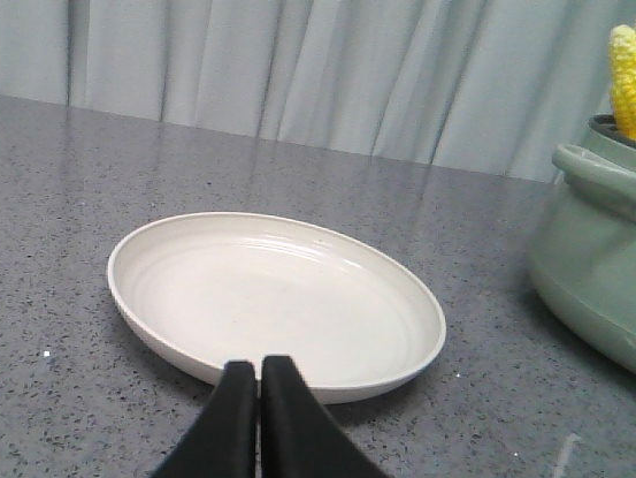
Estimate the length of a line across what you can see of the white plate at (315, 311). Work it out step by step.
True size ≈ 18.4 cm
Edge pixels: (107, 276), (445, 334)
Apparent size = √((445 − 107)² + (334 − 276)²) = 343 px
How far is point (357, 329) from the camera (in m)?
0.340
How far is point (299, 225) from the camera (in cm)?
42.3
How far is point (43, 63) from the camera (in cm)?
71.6
